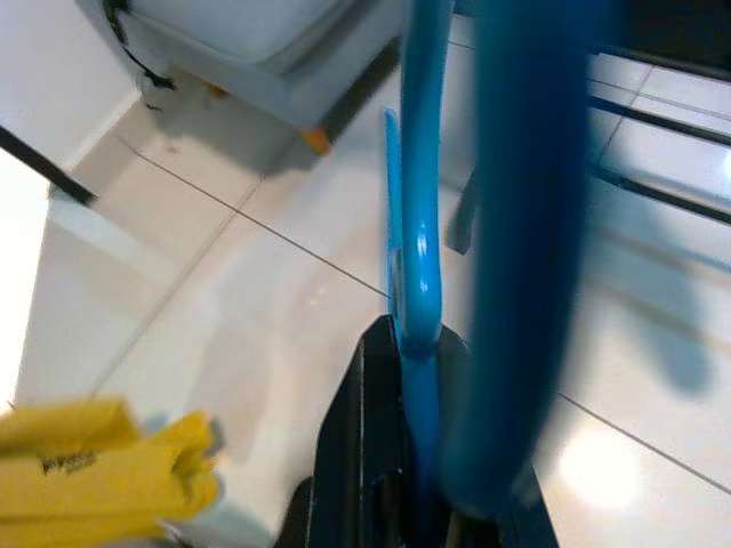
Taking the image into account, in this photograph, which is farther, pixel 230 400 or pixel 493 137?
pixel 230 400

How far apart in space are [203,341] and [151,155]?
20.54 inches

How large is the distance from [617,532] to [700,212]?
0.487m

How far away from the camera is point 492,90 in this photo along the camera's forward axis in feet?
0.183

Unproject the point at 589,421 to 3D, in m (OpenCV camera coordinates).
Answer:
(0.307, 0.216, 0.633)

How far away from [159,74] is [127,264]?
1.306 ft

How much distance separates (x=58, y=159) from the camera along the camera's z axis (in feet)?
3.151

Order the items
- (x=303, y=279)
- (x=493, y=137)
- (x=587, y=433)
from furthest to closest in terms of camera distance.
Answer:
(x=303, y=279) > (x=587, y=433) > (x=493, y=137)

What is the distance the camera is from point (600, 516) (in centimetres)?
59.4

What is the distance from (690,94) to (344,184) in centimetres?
63.9

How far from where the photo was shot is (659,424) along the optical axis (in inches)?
24.02

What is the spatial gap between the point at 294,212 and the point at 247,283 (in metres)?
0.170

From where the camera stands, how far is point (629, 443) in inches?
23.95

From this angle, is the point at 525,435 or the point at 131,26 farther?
the point at 131,26

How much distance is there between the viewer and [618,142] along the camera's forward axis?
2.636 ft

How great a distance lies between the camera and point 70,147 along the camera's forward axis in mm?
968

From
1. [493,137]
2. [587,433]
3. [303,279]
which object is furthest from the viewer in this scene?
[303,279]

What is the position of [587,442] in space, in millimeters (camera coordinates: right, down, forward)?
(300, 241, 624)

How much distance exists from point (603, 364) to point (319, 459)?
0.697 meters

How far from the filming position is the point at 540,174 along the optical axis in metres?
0.055

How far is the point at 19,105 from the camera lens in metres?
0.869

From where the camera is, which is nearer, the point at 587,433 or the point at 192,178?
the point at 587,433

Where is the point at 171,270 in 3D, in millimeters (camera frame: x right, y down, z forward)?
(-404, 9, 947)
